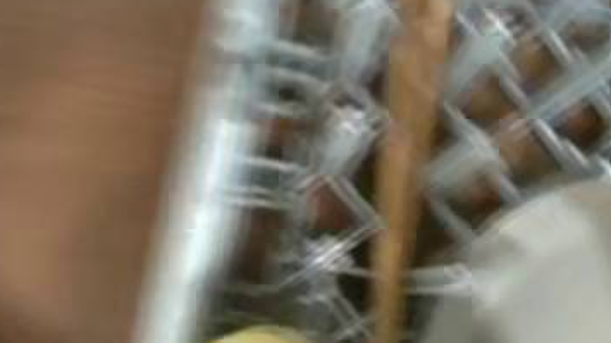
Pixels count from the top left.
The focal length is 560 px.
The rack at (555, 38) sits 337mm from the camera.
The distance from the camera to the point at (202, 26) is 341mm.
The camera's distance to the point at (489, 42) comes out to 333mm.
